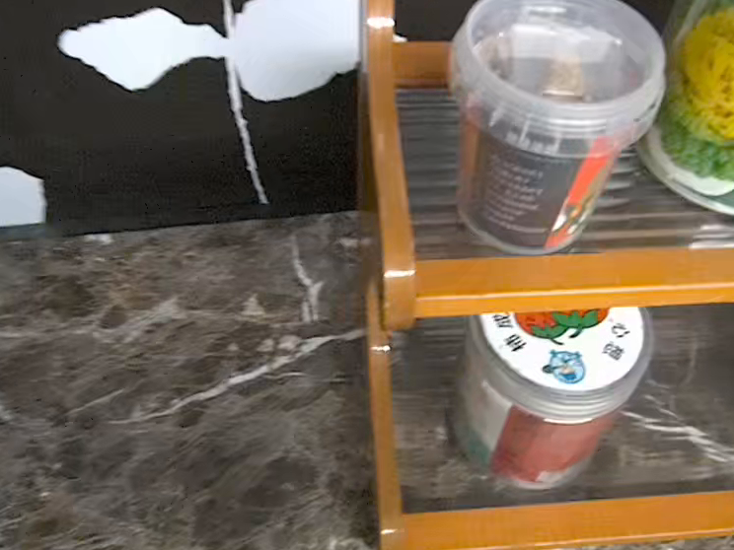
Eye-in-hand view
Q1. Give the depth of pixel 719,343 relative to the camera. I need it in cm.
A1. Somewhere near 40.9 cm.

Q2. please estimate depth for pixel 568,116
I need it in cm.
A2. Estimated at 20.3 cm.

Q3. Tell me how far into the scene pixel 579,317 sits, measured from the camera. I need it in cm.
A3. It's about 29.3 cm away.

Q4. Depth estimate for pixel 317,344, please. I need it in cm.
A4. About 41.0 cm.

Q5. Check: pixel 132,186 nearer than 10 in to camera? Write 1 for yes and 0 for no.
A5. 0

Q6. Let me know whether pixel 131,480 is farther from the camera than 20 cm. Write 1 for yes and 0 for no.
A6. 1

